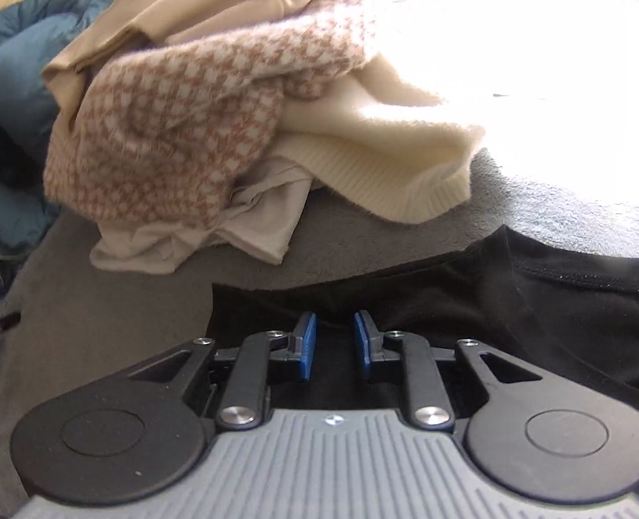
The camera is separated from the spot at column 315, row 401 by 0.125 m.
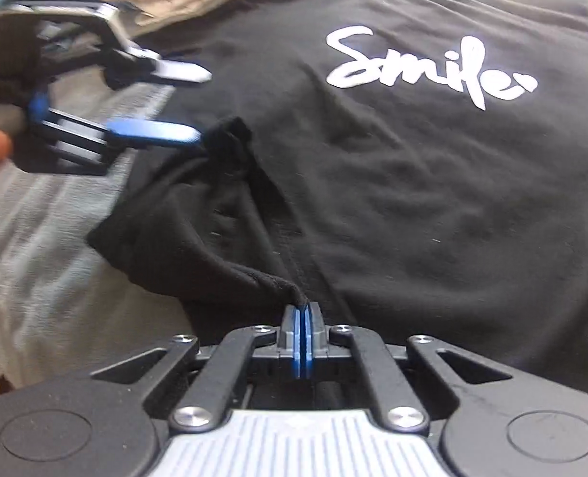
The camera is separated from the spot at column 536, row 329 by 0.139 m.
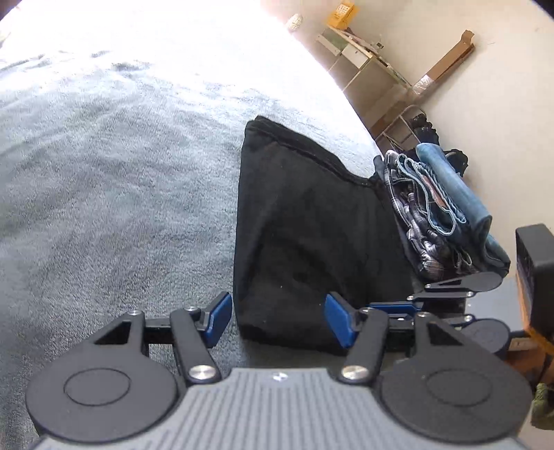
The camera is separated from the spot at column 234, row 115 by 0.336 m.
